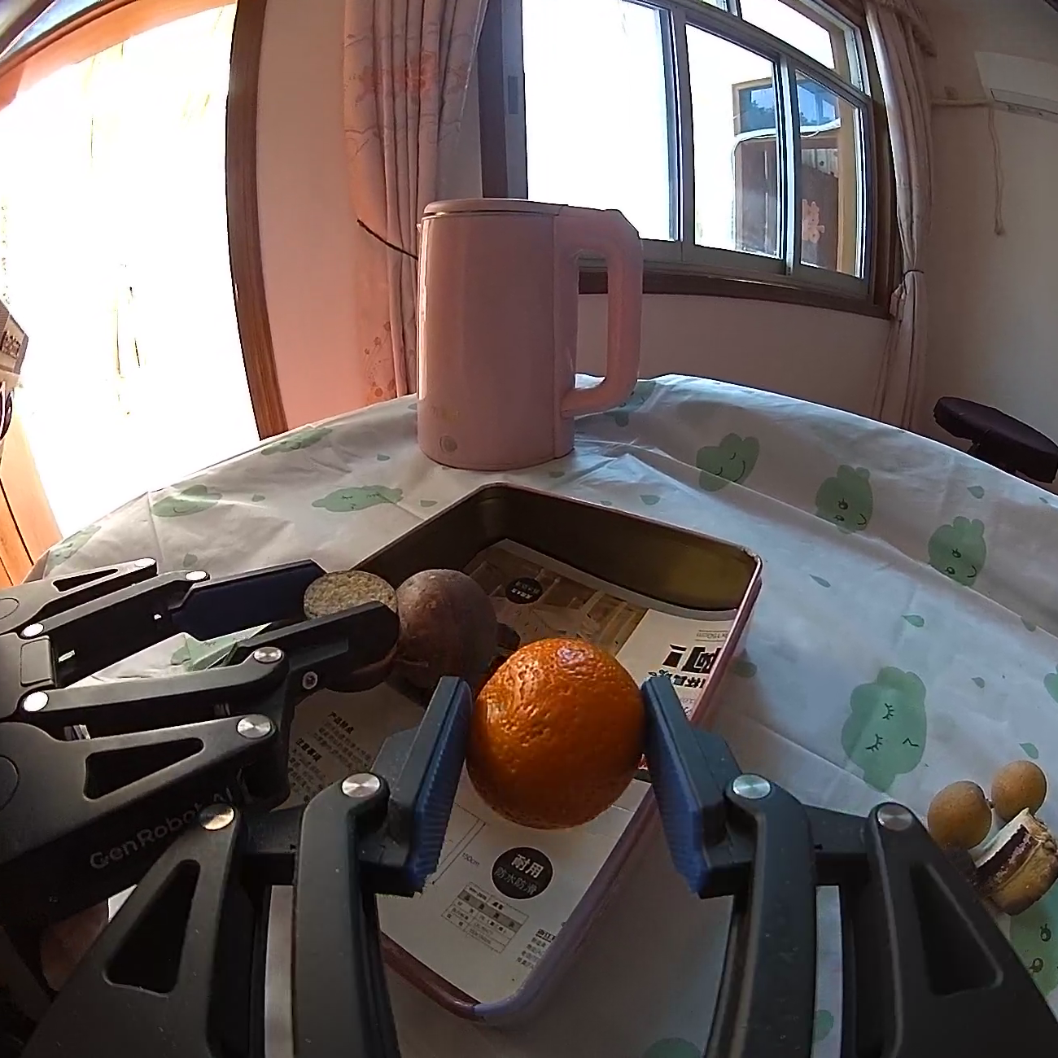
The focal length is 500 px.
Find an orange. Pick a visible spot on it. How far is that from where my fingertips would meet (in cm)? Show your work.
Where the fingertips would meet: pixel (554, 698), depth: about 12.9 cm
Orange: pixel (555, 740), depth: about 9.4 cm
Ahead = object depth - fingertip depth = 9.4 - 12.9 = -3.5 cm
Right of the fingertips: about 0.0 cm
Down from the fingertips: about -0.1 cm
Distance = sqrt(ahead^2 + right^2 + down^2) = sqrt((-3.5)^2 + 0.0^2 + (-0.1)^2) = 3.5 cm
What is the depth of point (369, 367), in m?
0.902
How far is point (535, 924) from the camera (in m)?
0.119
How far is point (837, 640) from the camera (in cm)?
21.7
